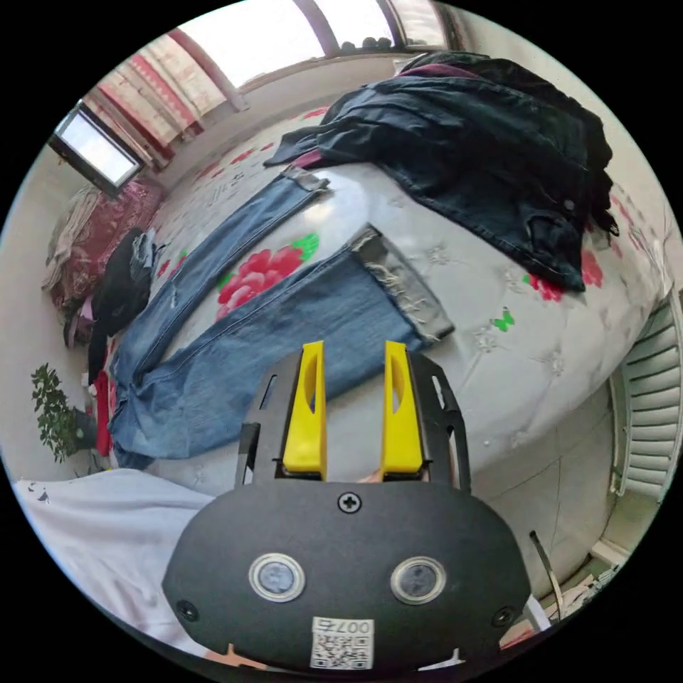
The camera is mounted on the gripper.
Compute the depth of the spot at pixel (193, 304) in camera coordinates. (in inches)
13.1 inches

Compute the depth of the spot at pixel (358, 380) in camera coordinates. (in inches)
8.5 inches

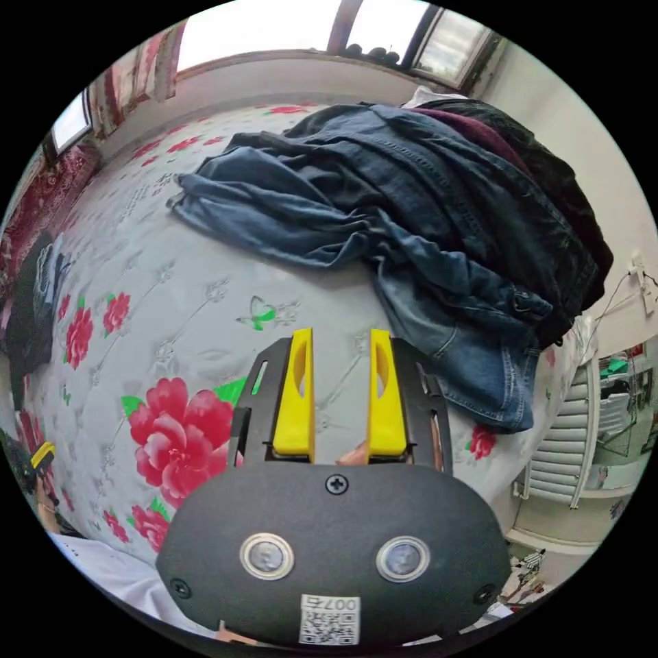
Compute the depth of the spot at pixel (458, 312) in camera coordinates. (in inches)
9.5 inches

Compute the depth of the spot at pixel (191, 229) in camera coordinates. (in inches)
10.0 inches

